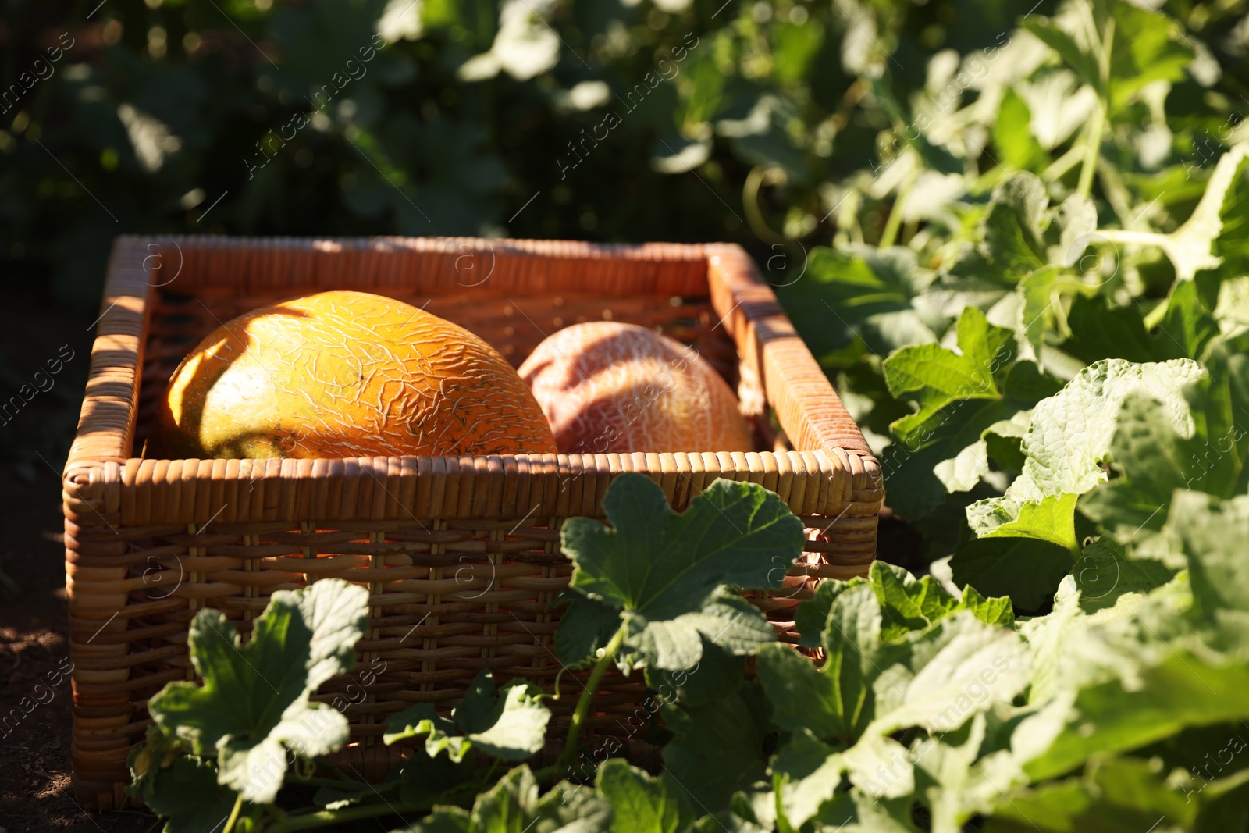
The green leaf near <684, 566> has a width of 4.0 inches.
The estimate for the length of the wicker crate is 14.4 inches.
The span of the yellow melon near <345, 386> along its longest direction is 7.2 inches.
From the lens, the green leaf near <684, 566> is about 29.5 inches away.
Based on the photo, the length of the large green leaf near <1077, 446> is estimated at 5.1 inches.
